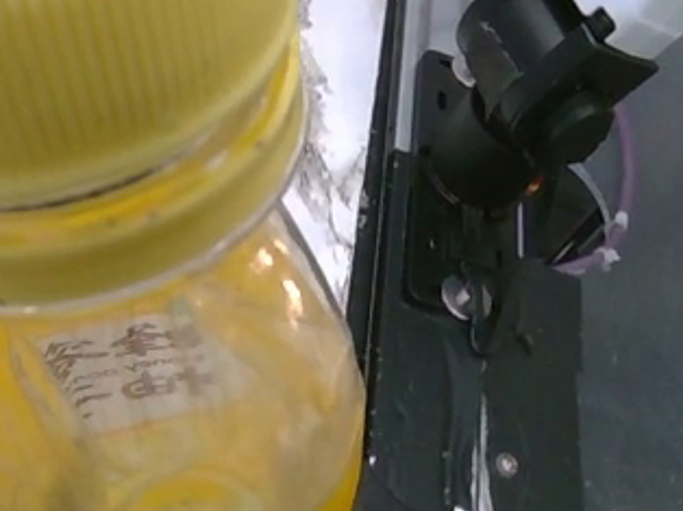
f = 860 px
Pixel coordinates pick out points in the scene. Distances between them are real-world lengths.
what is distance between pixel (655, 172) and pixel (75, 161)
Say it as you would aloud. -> Sixty-three centimetres
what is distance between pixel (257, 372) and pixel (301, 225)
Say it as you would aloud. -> Forty-two centimetres
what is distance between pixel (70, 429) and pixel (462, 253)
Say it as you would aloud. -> Forty-six centimetres
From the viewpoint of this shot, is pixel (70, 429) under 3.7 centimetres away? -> No
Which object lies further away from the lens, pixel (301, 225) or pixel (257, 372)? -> Pixel (301, 225)
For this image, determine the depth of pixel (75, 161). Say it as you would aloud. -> Five centimetres
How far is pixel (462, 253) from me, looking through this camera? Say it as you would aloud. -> Fifty-one centimetres
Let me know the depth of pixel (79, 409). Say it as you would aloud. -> Seven centimetres
